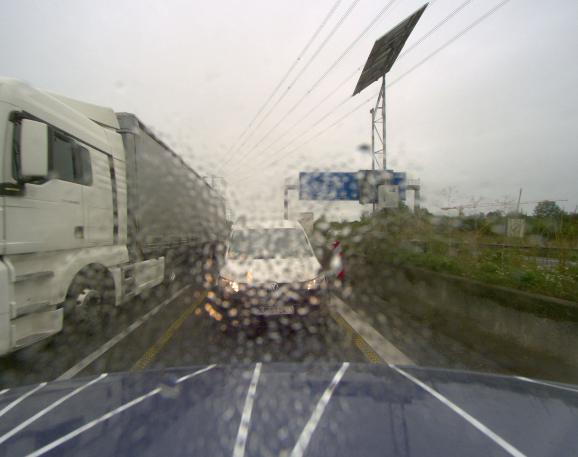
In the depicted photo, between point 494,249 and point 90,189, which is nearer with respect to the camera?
point 90,189

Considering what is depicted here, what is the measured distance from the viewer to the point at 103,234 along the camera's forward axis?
393 cm

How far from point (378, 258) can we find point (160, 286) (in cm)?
538

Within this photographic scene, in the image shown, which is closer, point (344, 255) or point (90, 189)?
point (90, 189)

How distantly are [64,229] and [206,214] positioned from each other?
8851mm

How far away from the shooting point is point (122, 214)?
4.56 m

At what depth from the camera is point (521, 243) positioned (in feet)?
12.4

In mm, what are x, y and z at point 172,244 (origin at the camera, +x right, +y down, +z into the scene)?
(-3428, 472, 7155)

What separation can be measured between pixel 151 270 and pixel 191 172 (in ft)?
15.8

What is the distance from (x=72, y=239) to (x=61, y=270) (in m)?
0.44

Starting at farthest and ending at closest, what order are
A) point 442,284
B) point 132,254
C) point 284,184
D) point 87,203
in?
1. point 284,184
2. point 132,254
3. point 442,284
4. point 87,203

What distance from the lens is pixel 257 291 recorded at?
3.52 meters

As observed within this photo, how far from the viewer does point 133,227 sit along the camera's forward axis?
4943 millimetres

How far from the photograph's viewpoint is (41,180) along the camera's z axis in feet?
8.10

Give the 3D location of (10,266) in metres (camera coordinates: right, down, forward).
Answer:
(-2.95, 0.40, 2.38)

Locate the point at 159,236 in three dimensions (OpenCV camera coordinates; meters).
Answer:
(-3.30, 0.21, 6.18)

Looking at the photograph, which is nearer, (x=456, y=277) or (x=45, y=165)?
(x=45, y=165)

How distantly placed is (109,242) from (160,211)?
2341mm

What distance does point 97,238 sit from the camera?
3.79m

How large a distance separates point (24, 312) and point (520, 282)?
6.14 m

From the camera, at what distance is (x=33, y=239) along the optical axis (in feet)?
8.69

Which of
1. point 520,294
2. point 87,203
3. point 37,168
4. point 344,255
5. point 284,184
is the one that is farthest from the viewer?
point 284,184

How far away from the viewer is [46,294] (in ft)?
9.32
